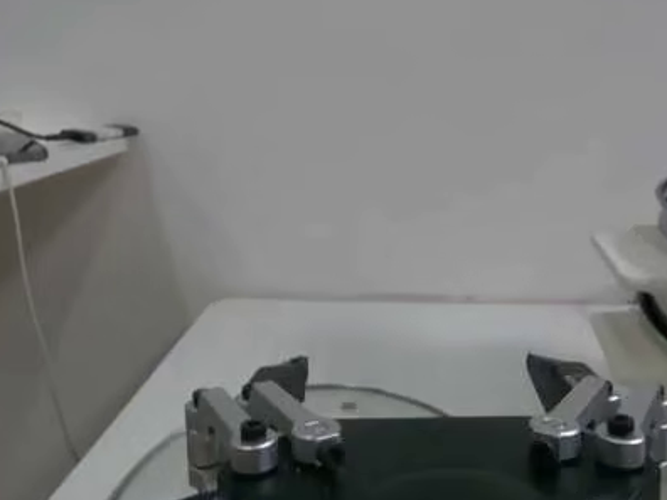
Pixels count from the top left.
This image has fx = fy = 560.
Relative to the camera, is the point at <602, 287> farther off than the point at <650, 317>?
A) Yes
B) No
A
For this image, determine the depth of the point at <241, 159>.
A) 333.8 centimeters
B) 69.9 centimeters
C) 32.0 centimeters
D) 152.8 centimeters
B
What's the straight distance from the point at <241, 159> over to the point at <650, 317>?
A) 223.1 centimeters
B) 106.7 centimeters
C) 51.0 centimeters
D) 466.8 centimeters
C
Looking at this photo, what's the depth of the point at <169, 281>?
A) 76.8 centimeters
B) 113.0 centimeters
A
